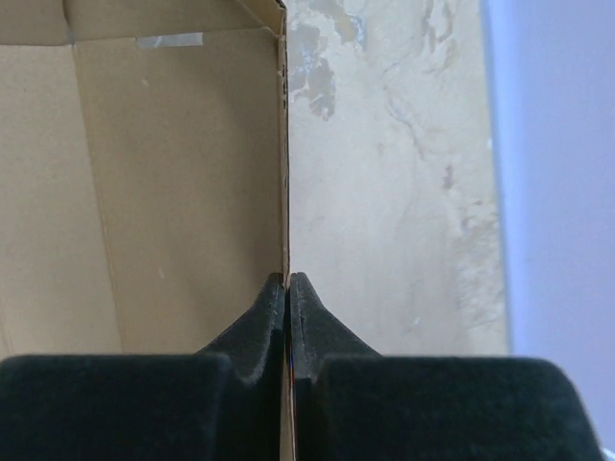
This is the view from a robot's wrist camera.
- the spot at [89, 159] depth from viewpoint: 19.3 cm
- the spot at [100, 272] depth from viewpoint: 20.6 cm
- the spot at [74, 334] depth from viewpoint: 20.3 cm
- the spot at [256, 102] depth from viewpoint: 15.7 cm
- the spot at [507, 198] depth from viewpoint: 45.4 cm
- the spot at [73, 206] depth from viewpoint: 19.3 cm
